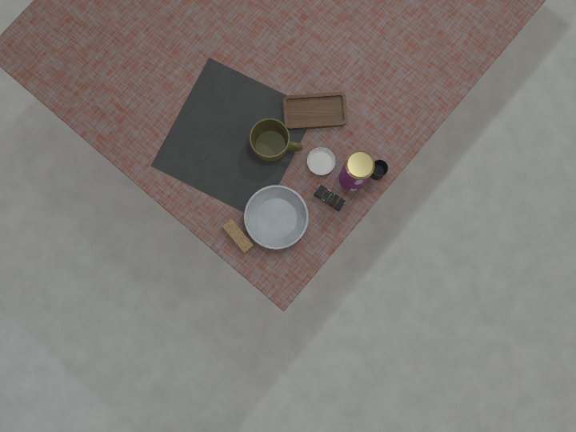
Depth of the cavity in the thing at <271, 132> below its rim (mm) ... 59
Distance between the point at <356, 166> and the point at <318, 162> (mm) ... 148
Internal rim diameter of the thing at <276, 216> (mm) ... 117
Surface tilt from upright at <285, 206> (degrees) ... 90
